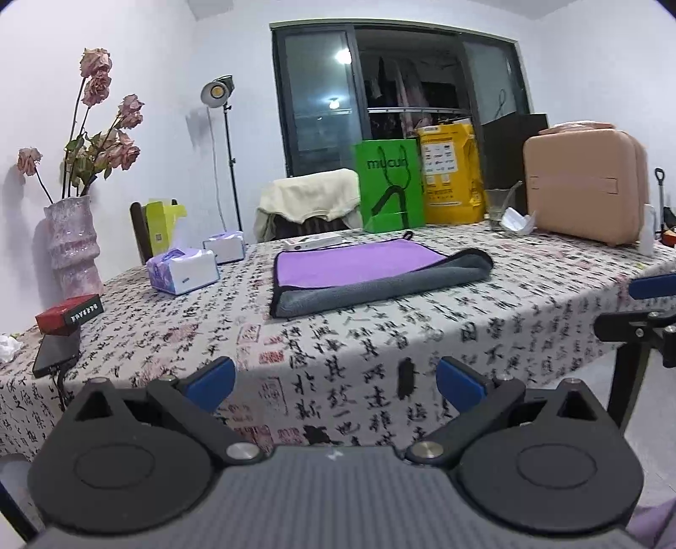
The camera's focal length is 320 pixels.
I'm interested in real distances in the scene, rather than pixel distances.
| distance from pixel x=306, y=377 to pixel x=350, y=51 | 104.3 in |
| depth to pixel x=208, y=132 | 71.2 in |
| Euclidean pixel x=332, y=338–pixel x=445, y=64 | 169.0 in |
